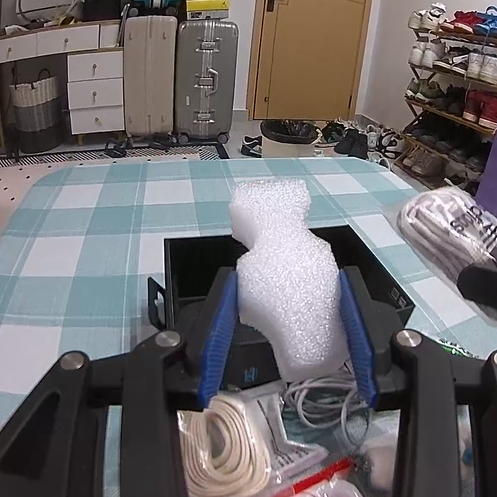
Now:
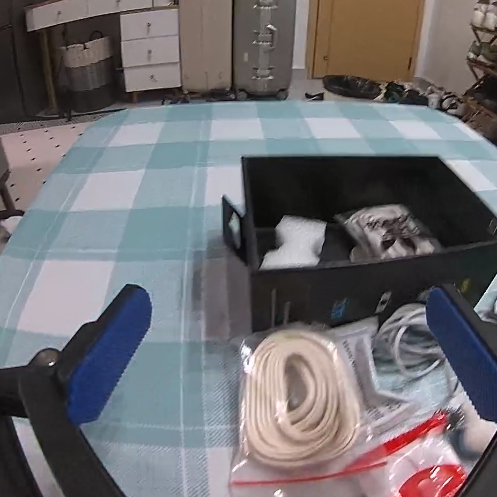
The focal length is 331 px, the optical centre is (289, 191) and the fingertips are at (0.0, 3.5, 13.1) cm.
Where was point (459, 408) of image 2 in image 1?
[364, 453]
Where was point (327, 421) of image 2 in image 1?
[243, 466]
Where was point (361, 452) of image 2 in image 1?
[276, 491]
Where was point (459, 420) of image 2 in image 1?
[365, 463]
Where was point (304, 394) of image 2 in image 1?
[223, 445]
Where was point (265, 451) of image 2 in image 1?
[195, 489]
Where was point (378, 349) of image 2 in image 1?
[288, 405]
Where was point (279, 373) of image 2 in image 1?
[201, 428]
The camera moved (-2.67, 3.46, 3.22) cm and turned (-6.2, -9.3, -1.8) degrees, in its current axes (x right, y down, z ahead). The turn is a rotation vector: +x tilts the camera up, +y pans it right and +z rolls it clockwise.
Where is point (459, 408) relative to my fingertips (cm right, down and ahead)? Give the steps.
Same point in image 1: (364, 453)
Lens distortion: too large to triangulate
Estimated depth ≈ 15.2 cm
Right of the camera ≈ 10.5 cm
Down from the camera ≈ 13.5 cm
From the fingertips = (right, down, depth) − fingertips = (10.5, 13.5, 15.2) − (0.0, 3.5, 13.1) = (10.5, 10.0, 2.1) cm
Would the fingertips close on that exact spot? no
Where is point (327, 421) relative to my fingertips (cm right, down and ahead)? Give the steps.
Same point in image 1: (243, 466)
Lens distortion: too large to triangulate
Estimated depth ≈ 13.7 cm
Right of the camera ≈ 1.9 cm
Down from the camera ≈ 11.7 cm
From the fingertips = (right, down, depth) − fingertips = (1.9, 11.7, 13.7) − (0.0, 3.5, 13.1) = (1.9, 8.2, 0.6) cm
Would the fingertips close on that exact spot? no
